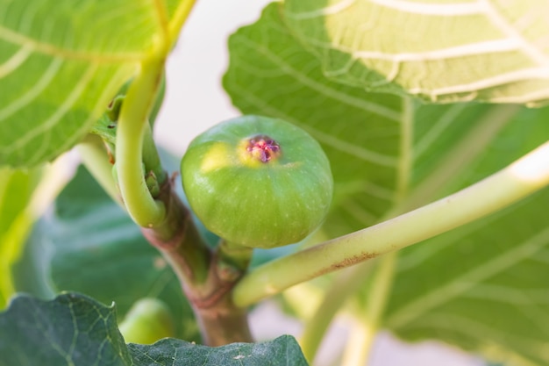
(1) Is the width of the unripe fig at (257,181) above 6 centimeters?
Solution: No.
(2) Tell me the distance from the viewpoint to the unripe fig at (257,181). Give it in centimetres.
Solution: Approximately 25.6 centimeters.
